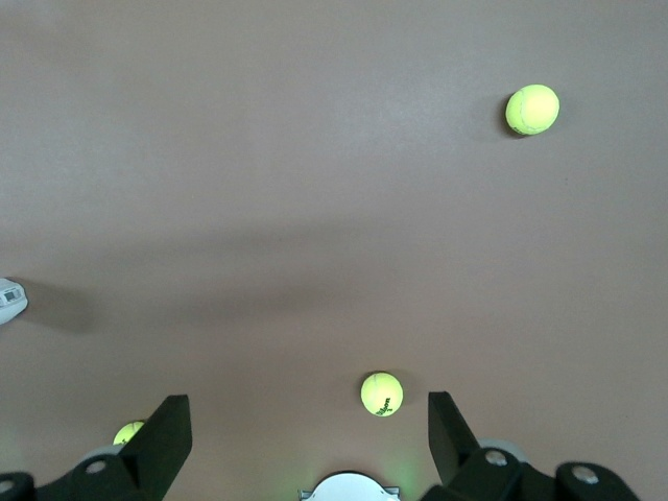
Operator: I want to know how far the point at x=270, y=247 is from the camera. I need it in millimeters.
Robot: 654
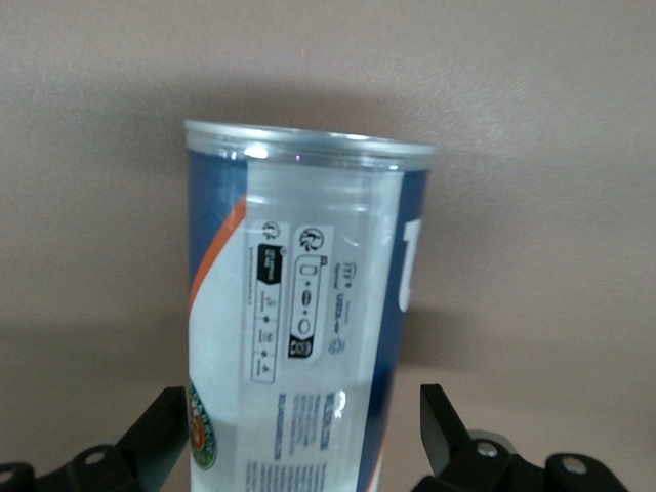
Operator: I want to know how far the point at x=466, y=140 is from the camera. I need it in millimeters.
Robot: 154
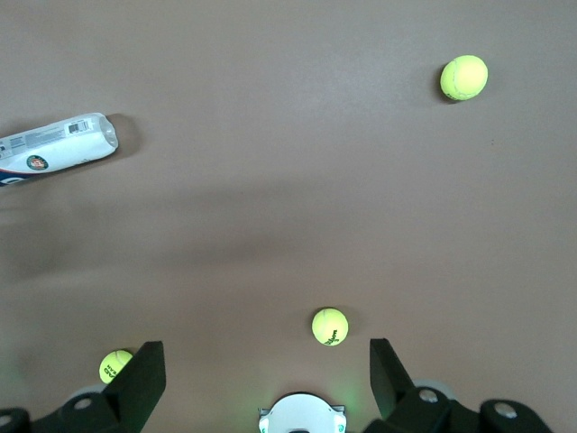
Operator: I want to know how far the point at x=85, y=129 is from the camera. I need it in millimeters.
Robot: 571
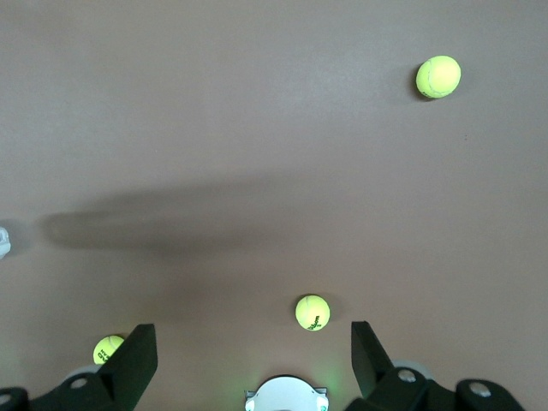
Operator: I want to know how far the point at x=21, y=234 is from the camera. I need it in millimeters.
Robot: 691
